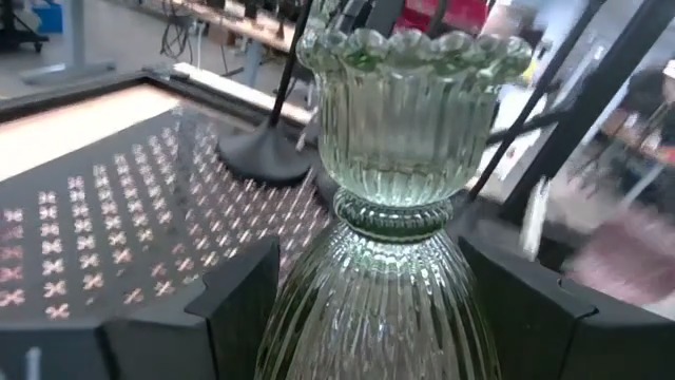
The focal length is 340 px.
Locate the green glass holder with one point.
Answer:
(406, 158)

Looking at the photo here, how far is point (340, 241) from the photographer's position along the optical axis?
0.088 m

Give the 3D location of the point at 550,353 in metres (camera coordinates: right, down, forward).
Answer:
(0.040, 0.031, 0.065)

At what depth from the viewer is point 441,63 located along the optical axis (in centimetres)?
6.7

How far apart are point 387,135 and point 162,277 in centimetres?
12.1

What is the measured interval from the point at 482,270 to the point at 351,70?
0.196ft

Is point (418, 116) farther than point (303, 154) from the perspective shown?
No

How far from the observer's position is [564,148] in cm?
56.5

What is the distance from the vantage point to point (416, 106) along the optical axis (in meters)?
0.070

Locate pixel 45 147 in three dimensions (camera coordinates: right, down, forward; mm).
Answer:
(-338, -52, 387)

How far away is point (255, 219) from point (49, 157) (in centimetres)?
33.3

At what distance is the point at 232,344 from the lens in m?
0.068

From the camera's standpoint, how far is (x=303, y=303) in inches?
3.25

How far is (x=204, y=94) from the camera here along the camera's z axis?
0.639 metres

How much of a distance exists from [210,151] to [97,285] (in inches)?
5.02

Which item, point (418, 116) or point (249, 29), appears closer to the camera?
point (418, 116)

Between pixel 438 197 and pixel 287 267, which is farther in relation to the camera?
pixel 287 267

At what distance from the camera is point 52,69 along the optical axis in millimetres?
2243
